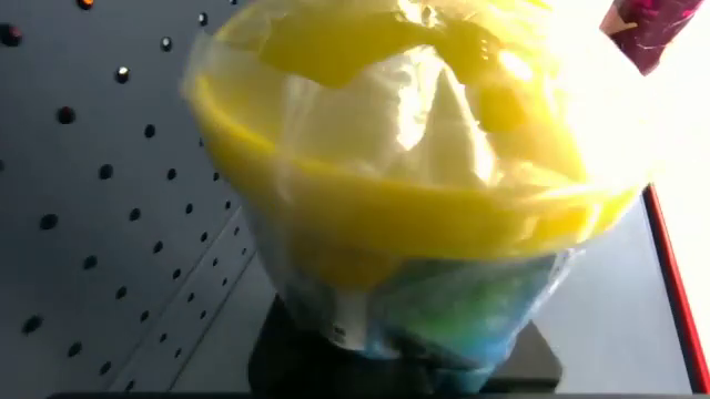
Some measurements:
(1) Determine whether the spot at (183, 217) is located at a distance greater than 10 centimetres from the camera.
Solution: yes
(2) Estimate how far from the lens the spot at (631, 309) is. Use a full sentence.
Solution: The scene depth at the spot at (631, 309) is 24.2 centimetres.
(3) By how much does the camera's distance to the spot at (665, 222) exceed its distance to the spot at (164, 22)? Use a full sentence.
Solution: The front-to-back separation from the spot at (164, 22) back to the spot at (665, 222) is 14.8 centimetres.
(4) Please report the distance between the lens and the spot at (561, 299). Use a full sentence.
Solution: The spot at (561, 299) has a depth from the camera of 24.9 centimetres.
(5) Find the depth of the spot at (19, 317). Use a full sentence.
Solution: Seen from the camera, the spot at (19, 317) lies at a depth of 12.9 centimetres.
